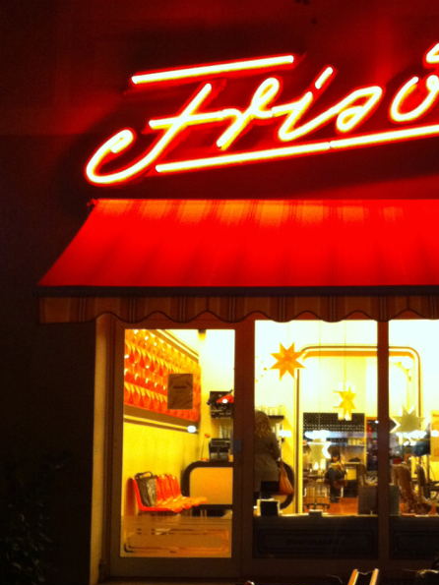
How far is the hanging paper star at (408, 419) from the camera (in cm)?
798.4
